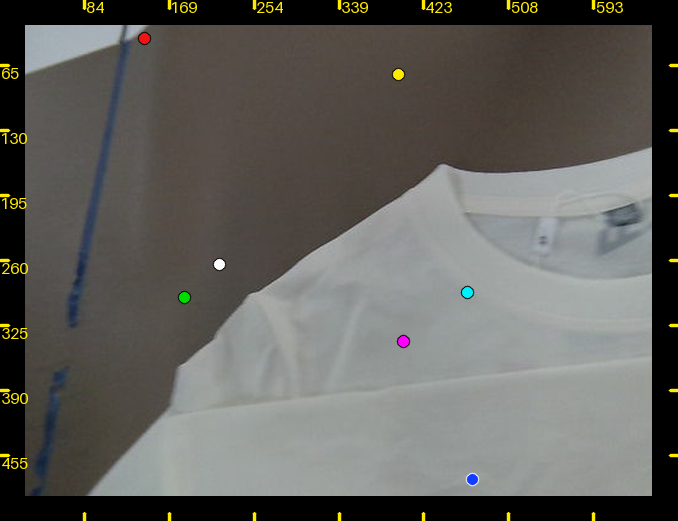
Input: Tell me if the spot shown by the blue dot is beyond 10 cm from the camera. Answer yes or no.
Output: yes
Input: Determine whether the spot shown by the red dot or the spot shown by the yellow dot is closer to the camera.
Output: spot shown by the yellow dot
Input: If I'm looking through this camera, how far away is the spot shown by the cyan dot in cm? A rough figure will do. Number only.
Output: 30
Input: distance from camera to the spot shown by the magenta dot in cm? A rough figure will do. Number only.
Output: 30
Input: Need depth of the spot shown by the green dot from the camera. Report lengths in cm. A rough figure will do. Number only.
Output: 36
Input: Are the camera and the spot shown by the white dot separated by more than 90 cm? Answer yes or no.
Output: no
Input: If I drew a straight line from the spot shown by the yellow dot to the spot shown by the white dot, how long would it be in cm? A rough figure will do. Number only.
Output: 17
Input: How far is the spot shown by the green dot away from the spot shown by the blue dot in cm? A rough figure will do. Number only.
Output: 20
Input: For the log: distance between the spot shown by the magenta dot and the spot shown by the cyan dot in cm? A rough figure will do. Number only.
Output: 4
